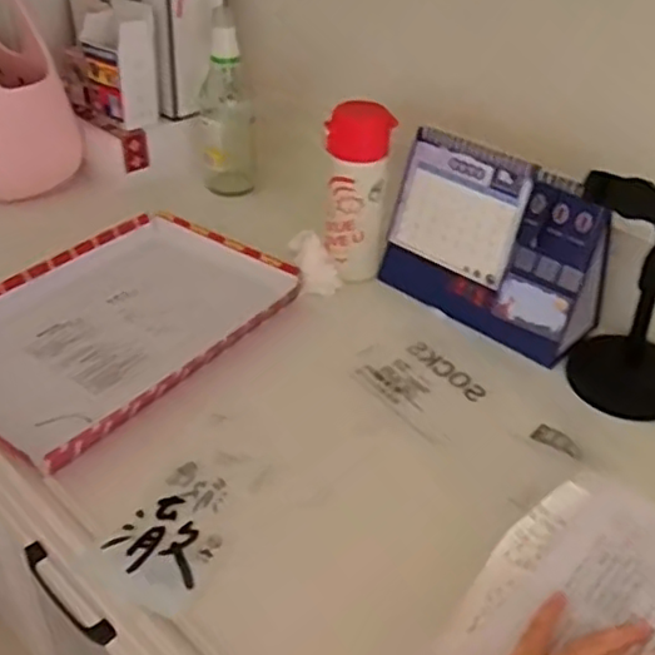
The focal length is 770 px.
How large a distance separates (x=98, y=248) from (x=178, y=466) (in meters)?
0.33

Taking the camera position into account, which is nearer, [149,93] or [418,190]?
[418,190]

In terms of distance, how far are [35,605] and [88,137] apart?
0.73 metres

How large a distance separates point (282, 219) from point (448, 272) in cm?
32.7

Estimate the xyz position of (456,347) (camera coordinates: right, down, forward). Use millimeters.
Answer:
(131, 20, 776)

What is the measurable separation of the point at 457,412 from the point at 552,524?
0.597 feet

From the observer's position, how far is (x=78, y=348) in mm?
764

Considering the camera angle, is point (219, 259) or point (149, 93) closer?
point (219, 259)

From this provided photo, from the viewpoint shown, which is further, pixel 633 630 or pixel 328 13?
pixel 328 13

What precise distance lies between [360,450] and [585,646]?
24.4 cm

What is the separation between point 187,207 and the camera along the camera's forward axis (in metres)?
1.02

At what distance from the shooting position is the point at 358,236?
0.83 meters

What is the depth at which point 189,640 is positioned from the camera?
554 millimetres

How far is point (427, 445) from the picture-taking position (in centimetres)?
66.3

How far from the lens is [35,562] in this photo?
0.70 metres

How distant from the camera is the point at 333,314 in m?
0.82

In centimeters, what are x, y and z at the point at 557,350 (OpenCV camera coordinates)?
(22.8, 2.2, 75.6)

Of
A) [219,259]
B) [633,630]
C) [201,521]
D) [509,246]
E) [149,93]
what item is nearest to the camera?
[633,630]

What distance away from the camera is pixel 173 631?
55.5 cm

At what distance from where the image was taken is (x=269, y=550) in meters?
0.59

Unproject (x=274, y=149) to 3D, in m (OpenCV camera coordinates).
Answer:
(-0.069, -0.235, 1.005)

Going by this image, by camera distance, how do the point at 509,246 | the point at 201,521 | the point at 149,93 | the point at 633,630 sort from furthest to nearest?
1. the point at 149,93
2. the point at 509,246
3. the point at 201,521
4. the point at 633,630

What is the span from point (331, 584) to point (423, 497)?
0.10 meters
